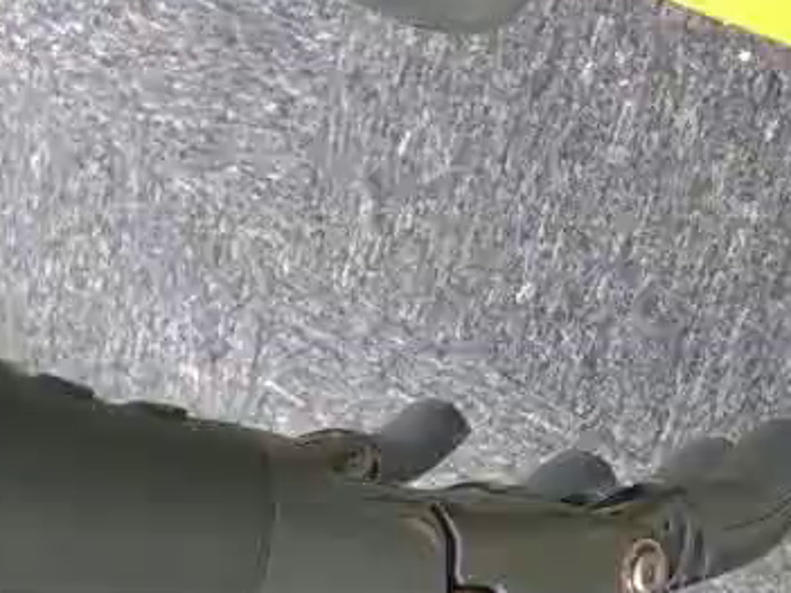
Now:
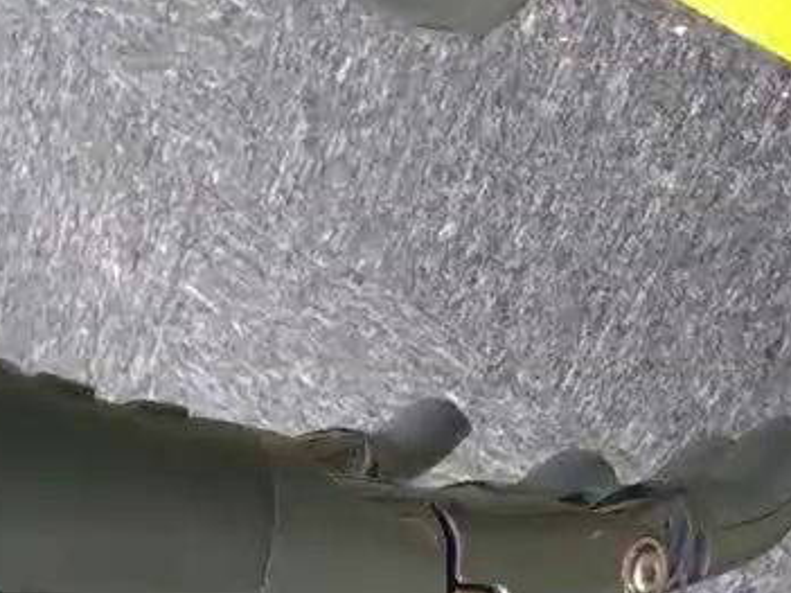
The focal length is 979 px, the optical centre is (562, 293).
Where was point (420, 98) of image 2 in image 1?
[484, 161]
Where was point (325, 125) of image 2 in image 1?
[391, 201]
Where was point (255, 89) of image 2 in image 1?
[318, 174]
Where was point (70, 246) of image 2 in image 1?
[149, 355]
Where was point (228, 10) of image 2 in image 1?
[284, 100]
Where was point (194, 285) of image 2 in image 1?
[274, 379]
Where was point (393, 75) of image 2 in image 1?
[454, 142]
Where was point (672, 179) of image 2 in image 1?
[754, 209]
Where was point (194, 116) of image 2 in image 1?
[260, 209]
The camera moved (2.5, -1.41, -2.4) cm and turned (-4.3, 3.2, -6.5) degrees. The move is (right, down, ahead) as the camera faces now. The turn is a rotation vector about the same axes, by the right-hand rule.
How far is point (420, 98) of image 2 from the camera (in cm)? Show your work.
Match in image 1: (484, 161)
Lens distortion: small
With the camera's turn undone = (484, 161) rotated by (4.3, -3.2, 6.5) degrees = (447, 73)
Shift in x = 447 - 420 = 27 px
Pixels from centre = 447 - 562 = -115 px
Depth = (focal length * move right - pixels from centre * move ahead) / shift = (979 * 2.5 - (-115) * (-2.4)) / 27 = (2447.5 - 276) / 27 = 2171.5 / 27 = 80.4 cm
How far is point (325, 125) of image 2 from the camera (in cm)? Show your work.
Match in image 1: (391, 201)
Lens distortion: small
With the camera's turn undone = (391, 201) rotated by (4.3, -3.2, 6.5) degrees = (348, 102)
Shift in x = 348 - 325 = 23 px
Pixels from centre = 348 - 562 = -214 px
Depth = (focal length * move right - pixels from centre * move ahead) / shift = (979 * 2.5 - (-214) * (-2.4)) / 23 = (2447.5 - 513.6) / 23 = 1933.9 / 23 = 84.1 cm
